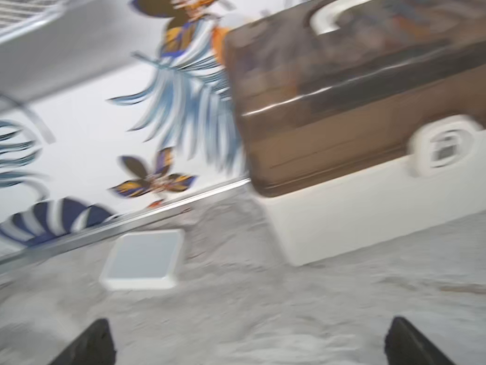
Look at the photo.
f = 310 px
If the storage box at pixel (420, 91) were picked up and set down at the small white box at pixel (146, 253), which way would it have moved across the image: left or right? left
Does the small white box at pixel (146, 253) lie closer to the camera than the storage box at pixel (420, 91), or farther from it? farther
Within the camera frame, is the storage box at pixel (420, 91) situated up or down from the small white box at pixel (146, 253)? up
